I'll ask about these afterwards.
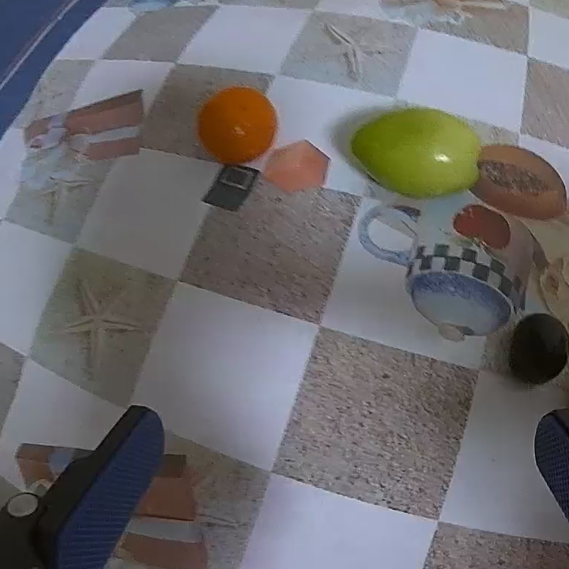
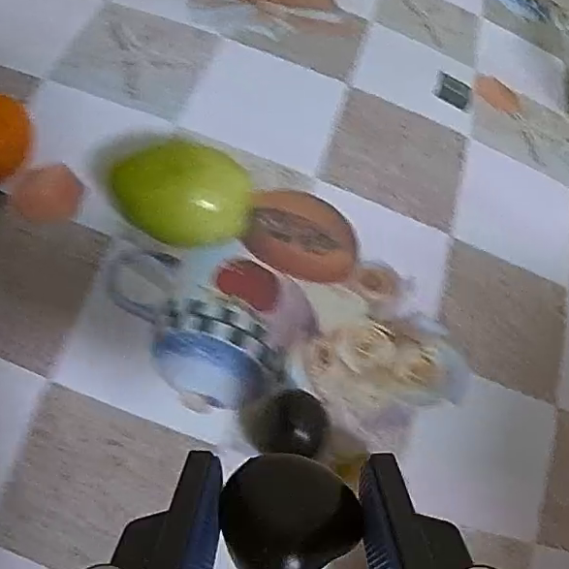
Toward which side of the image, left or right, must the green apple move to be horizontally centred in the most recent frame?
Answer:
right
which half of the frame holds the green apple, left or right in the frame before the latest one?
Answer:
right
